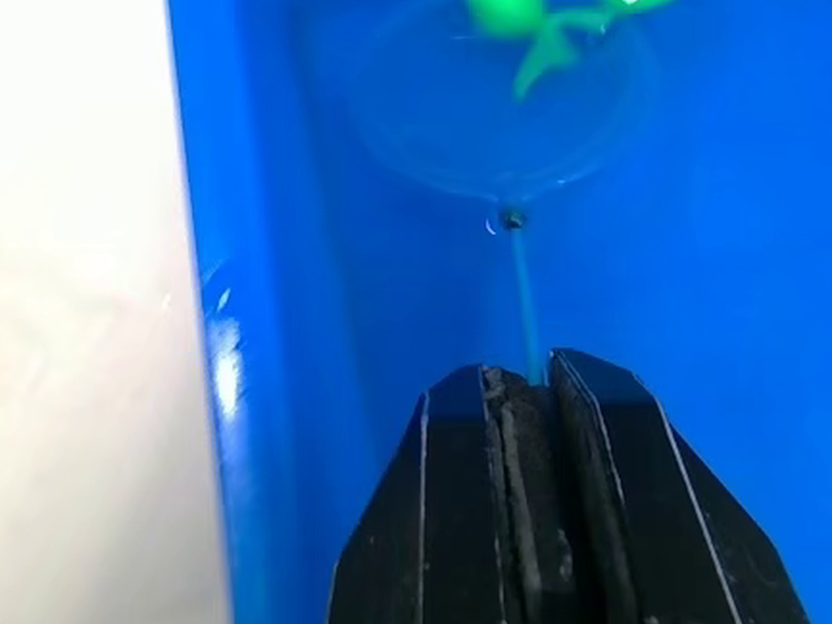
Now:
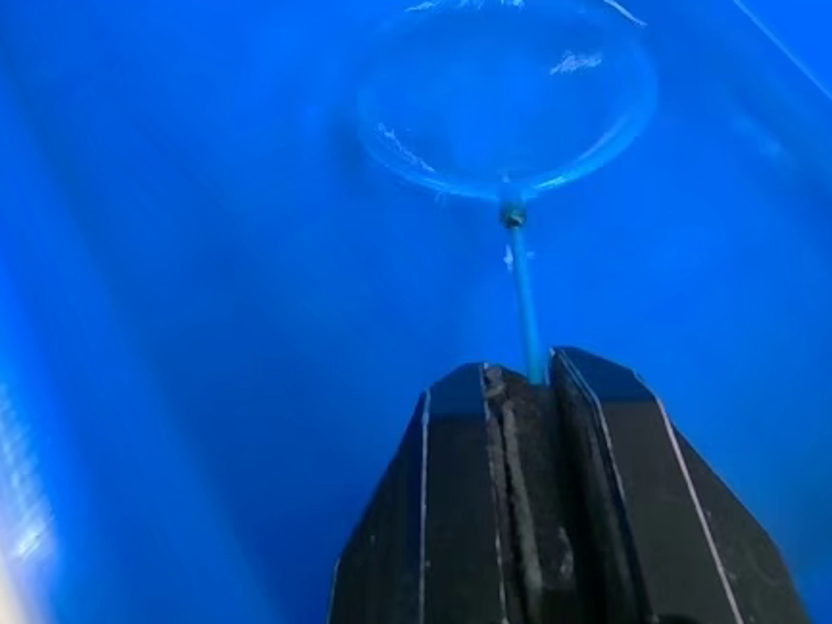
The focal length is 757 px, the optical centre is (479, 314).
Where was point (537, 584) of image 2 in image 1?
on the gripper
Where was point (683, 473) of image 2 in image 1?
on the gripper
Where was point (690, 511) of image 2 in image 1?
on the gripper
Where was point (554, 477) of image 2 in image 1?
on the gripper
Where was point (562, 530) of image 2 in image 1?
on the gripper
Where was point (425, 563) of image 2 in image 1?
on the gripper
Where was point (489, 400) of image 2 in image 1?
on the gripper
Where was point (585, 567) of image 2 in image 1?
on the gripper
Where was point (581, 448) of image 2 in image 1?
on the gripper
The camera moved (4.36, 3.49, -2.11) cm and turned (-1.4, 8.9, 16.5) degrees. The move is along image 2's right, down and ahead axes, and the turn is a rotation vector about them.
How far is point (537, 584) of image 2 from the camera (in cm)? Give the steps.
In image 1: it moves with the camera, so can't triangulate
Depth: about 6.1 cm
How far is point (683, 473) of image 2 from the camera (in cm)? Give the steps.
In image 1: it moves with the camera, so can't triangulate
Depth: about 6.5 cm
